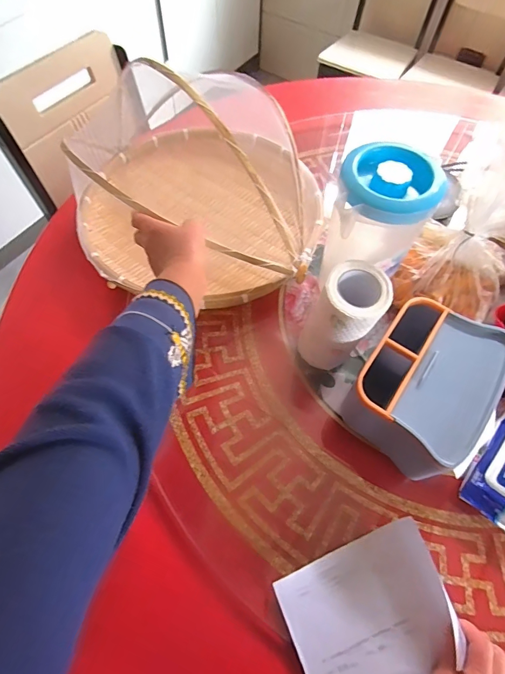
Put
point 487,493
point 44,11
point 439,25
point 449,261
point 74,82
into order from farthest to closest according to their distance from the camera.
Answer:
point 439,25 > point 44,11 > point 74,82 > point 449,261 > point 487,493

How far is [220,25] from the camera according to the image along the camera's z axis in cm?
209.0

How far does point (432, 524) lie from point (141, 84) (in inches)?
42.14

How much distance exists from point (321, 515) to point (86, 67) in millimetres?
967

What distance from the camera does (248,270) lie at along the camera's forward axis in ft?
2.172

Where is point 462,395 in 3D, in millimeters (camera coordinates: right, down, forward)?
(242, 68, 443)

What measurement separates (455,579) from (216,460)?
32.9 centimetres

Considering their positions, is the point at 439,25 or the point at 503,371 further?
the point at 439,25

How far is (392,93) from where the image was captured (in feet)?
3.131

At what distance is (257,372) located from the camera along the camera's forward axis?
59.4cm

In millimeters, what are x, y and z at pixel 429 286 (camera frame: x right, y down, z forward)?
(271, -77, 587)

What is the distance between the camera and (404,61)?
1.828 metres

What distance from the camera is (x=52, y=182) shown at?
2.754 feet

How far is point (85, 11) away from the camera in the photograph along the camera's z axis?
1466mm

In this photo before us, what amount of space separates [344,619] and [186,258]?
1.454 feet

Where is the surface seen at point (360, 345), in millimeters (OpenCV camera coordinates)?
(170, 13, 605)

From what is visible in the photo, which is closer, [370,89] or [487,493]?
[487,493]

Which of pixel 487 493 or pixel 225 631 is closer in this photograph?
pixel 225 631

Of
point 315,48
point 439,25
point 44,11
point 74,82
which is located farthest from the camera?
point 315,48

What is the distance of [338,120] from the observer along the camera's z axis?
85.4 cm

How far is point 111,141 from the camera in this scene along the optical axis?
28.14 inches

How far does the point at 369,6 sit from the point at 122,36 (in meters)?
1.214

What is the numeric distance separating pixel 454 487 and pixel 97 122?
795mm
